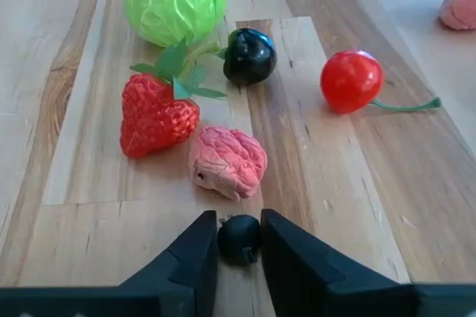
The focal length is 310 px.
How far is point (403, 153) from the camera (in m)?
0.12
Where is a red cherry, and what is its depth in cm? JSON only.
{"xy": [350, 80], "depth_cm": 12.4}
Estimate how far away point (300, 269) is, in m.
0.07
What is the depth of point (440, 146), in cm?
12.5
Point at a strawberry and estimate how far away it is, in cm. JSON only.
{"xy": [153, 115], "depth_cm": 11.2}
